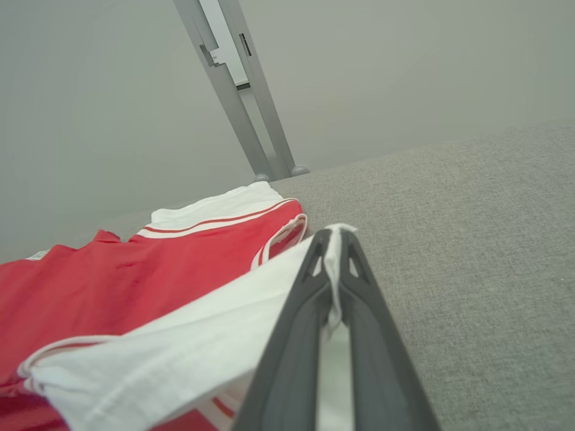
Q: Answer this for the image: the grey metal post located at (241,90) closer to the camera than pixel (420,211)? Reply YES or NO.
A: NO.
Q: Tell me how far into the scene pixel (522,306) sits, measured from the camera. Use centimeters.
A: ~14.0cm.
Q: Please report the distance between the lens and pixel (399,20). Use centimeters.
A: ~45.6cm.
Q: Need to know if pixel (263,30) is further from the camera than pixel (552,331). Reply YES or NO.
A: YES.
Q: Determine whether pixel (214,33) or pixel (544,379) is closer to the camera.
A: Pixel (544,379).
